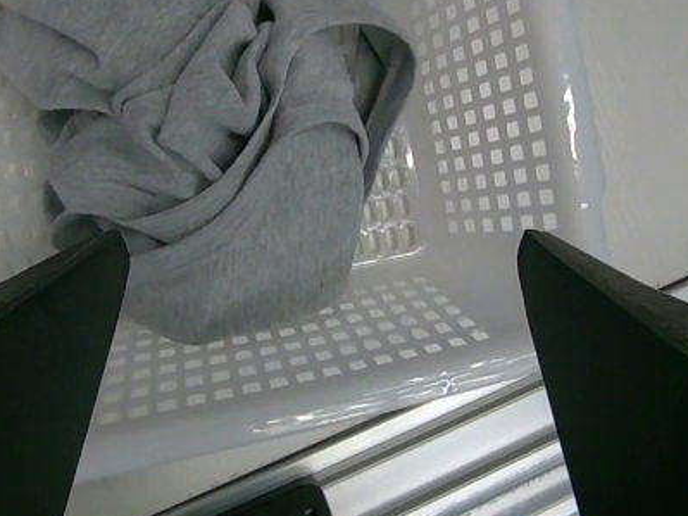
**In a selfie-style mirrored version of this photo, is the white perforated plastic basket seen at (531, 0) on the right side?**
no

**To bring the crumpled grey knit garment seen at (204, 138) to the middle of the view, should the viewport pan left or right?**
left

